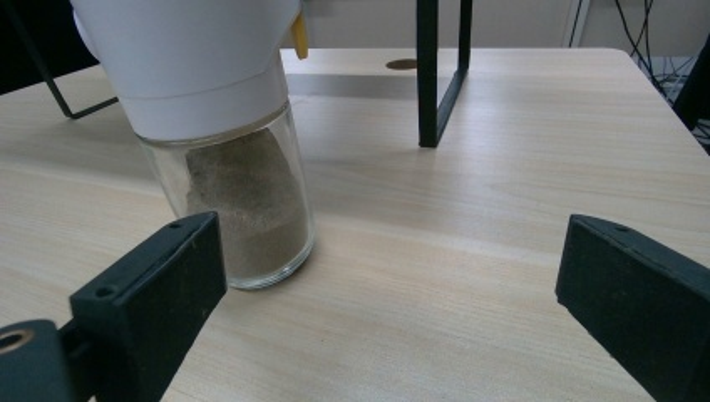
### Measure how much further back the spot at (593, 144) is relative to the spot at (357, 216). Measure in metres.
0.040

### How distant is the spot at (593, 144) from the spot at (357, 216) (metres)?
0.171

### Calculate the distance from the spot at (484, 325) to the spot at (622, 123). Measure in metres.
0.217

